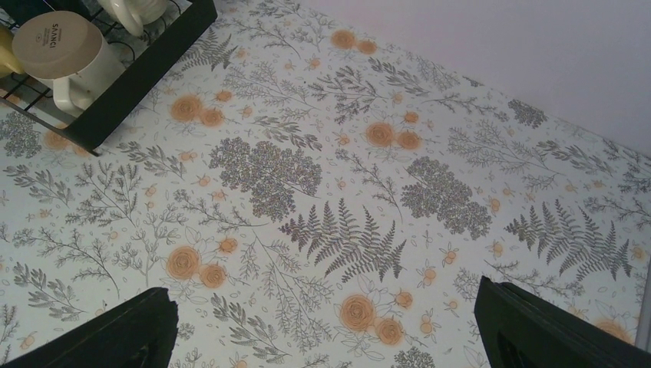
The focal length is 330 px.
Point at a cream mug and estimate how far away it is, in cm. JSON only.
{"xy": [64, 54], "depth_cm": 37.2}
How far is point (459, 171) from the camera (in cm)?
44.9
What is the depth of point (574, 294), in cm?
39.2
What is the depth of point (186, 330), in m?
0.367
